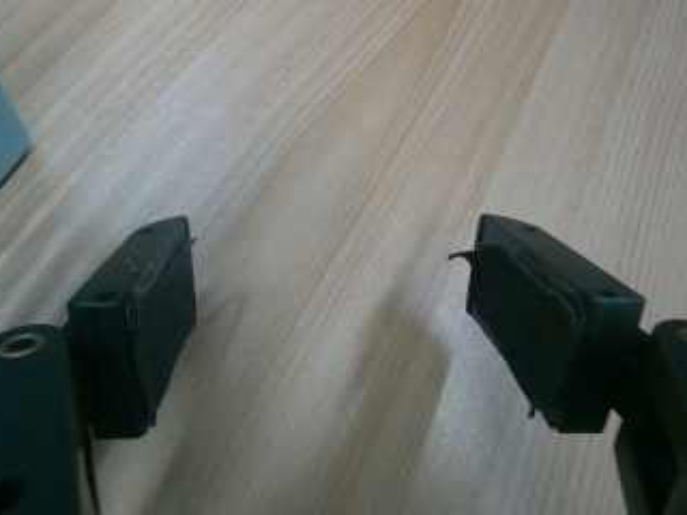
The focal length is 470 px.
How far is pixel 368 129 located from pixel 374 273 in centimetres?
4.5

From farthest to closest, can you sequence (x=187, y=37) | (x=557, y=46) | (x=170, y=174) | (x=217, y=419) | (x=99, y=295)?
(x=557, y=46) → (x=187, y=37) → (x=170, y=174) → (x=217, y=419) → (x=99, y=295)

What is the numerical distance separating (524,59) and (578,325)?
0.122m

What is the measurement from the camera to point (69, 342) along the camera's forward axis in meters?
0.064

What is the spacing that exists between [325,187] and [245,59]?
4.9 centimetres

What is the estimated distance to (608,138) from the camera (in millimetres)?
153

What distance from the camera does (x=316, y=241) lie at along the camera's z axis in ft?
0.379

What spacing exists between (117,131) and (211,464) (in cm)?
8.5

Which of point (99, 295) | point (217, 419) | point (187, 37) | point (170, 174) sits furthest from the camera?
point (187, 37)

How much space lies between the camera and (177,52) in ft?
0.431

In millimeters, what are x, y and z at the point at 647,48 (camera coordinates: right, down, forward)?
(109, -76, 178)

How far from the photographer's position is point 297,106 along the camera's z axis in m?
0.132

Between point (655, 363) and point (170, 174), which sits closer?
point (655, 363)

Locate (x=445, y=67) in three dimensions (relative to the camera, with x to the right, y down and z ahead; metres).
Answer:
(0.032, -0.061, 0.152)

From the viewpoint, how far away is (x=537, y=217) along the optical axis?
134 mm

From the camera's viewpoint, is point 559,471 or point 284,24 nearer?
point 559,471

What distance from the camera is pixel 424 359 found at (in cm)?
10.9

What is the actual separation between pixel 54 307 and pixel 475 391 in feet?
0.310

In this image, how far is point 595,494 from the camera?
0.104 meters

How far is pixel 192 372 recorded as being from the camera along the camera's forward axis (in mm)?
96

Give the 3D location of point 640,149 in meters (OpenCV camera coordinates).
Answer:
(0.093, -0.034, 0.154)

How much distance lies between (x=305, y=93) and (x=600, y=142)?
93 mm
